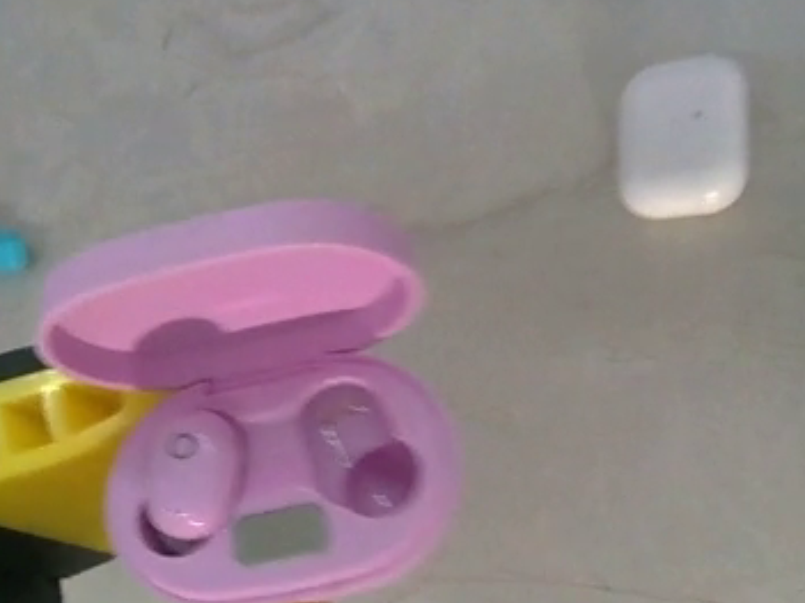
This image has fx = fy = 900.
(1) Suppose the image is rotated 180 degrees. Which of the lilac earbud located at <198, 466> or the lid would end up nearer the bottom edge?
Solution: the lid
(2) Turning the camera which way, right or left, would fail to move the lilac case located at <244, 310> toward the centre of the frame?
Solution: right
